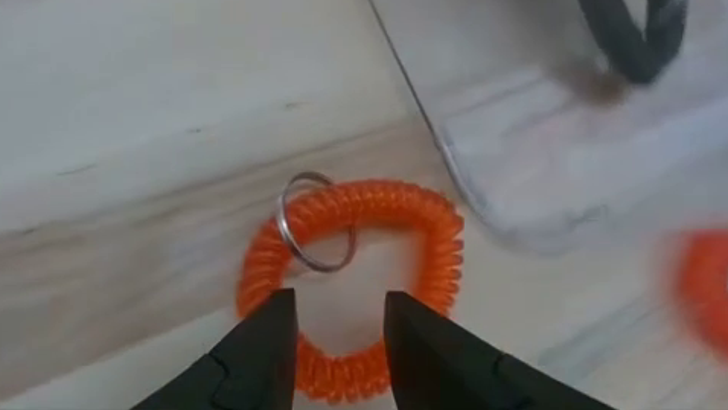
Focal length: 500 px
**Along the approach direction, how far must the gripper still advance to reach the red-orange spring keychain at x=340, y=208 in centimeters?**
0.9

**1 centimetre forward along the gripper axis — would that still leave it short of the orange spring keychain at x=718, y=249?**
Yes.

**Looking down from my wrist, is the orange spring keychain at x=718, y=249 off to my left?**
No.

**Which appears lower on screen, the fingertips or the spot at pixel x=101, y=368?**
The spot at pixel x=101, y=368.

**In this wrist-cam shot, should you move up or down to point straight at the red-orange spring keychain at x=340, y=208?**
up

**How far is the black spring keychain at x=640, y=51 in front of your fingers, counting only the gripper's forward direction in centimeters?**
5.0

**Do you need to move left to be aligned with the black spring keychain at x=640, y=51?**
No.

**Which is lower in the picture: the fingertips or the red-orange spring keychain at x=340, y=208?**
The fingertips.

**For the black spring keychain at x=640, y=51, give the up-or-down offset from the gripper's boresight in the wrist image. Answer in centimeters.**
up 5.6

